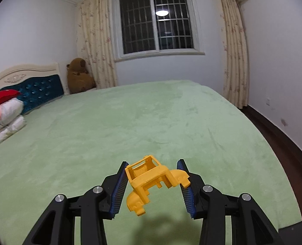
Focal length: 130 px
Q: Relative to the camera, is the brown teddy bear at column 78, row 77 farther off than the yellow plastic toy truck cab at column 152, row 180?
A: Yes.
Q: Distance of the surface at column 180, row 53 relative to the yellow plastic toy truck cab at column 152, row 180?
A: About 87.2 in.
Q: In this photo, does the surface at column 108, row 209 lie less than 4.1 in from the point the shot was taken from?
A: Yes.
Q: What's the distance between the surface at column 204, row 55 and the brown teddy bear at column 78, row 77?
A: About 83.3 in.
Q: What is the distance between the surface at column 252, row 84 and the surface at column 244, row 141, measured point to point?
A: About 79.5 in.
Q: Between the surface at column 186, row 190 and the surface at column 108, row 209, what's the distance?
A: About 2.3 in.
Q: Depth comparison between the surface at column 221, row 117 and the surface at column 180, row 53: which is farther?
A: The surface at column 180, row 53.
